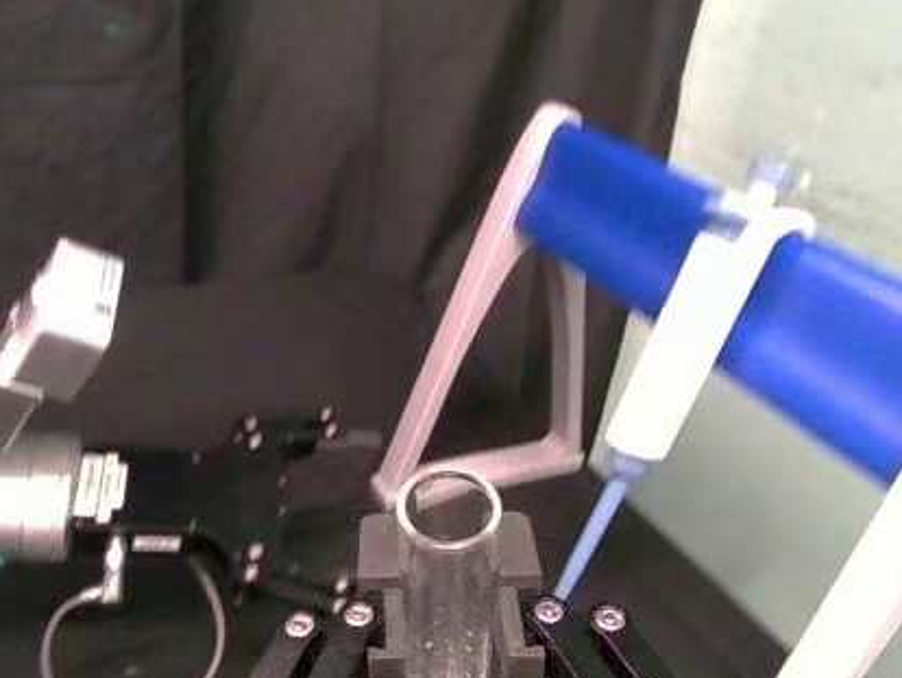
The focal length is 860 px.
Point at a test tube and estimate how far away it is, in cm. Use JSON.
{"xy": [447, 506], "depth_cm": 14.5}
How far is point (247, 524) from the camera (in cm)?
39.4
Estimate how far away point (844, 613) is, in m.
0.32
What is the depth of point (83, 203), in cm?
75.6
